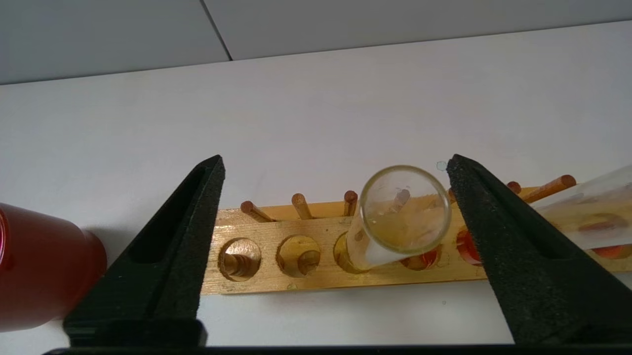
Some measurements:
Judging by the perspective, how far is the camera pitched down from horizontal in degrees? 70
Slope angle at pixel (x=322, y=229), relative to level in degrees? 5
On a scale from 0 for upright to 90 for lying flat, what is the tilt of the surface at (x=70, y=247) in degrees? 4
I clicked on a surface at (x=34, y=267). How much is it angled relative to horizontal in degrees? 86
